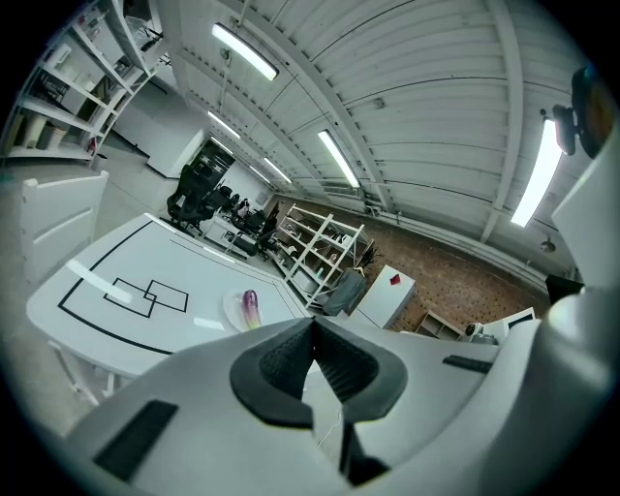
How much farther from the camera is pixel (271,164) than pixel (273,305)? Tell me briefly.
Pixel (271,164) is 3.58 m farther back.
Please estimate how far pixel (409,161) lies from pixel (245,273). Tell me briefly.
About 2.41 m, straight-line.
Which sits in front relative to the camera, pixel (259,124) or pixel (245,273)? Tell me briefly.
The nearer one is pixel (245,273).
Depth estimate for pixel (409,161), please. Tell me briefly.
Somewhere near 1.66 m.
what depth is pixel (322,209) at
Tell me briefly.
Around 4.56 m.
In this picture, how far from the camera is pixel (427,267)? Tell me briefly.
It's roughly 2.14 m from the lens.
